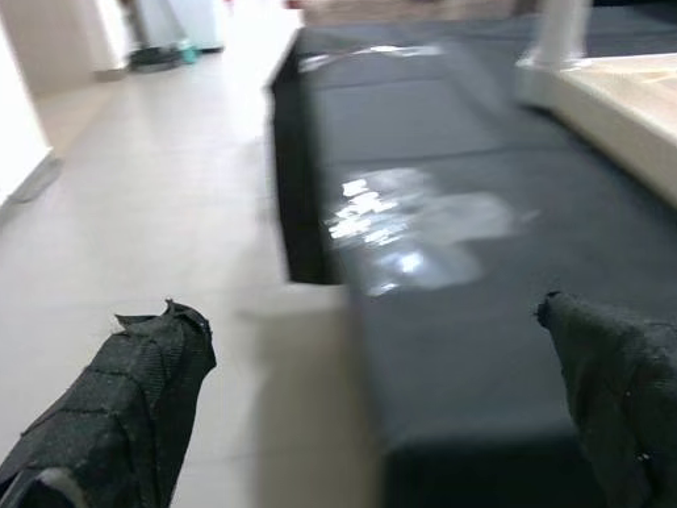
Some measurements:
The distance between the camera and point column 422, row 48 comes out to 75.1 cm.
Of point column 385, row 55 and point column 505, row 269, the more remote from the camera is point column 385, row 55.
In this image, the depth of point column 527, row 290 is roughly 27.3 cm.
The camera sees point column 505, row 124 at a depth of 48.3 cm.
